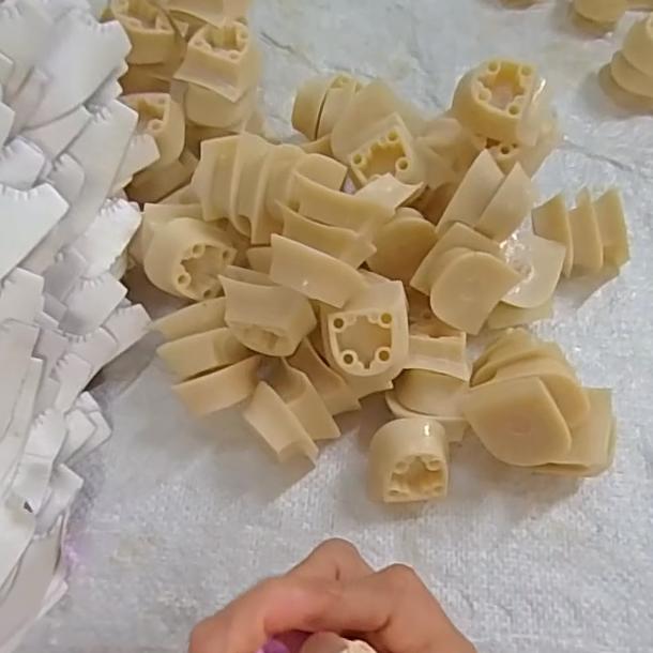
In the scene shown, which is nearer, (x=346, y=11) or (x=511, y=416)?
(x=511, y=416)

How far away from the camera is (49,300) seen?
0.285m

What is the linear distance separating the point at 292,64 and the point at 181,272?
0.214m

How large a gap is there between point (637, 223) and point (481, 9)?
21.2 cm

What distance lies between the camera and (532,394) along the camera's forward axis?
0.262 meters

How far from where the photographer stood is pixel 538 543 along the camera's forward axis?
0.299 metres

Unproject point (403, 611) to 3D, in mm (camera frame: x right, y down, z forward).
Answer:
(23, 84, 179)

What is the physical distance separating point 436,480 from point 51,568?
17.9 cm

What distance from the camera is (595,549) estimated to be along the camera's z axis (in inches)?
11.77

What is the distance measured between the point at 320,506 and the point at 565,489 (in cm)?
12.6

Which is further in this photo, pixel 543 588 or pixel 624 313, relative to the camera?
pixel 624 313

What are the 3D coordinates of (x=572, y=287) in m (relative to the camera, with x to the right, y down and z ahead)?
(0.147, -0.023, 0.364)

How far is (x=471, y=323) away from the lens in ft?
1.023

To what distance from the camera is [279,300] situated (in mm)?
262

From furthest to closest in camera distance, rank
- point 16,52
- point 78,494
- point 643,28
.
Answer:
point 643,28 → point 78,494 → point 16,52

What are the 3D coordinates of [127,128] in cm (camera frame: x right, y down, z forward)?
(-9.6, -9.6, 29.5)

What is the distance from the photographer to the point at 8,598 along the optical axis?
26.1cm

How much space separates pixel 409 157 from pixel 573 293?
133mm

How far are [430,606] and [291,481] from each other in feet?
0.427

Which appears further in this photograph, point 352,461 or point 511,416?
point 352,461

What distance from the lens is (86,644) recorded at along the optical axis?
26.8cm

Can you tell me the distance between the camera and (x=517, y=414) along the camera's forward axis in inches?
10.65

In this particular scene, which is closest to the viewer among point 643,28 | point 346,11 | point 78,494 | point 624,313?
point 78,494
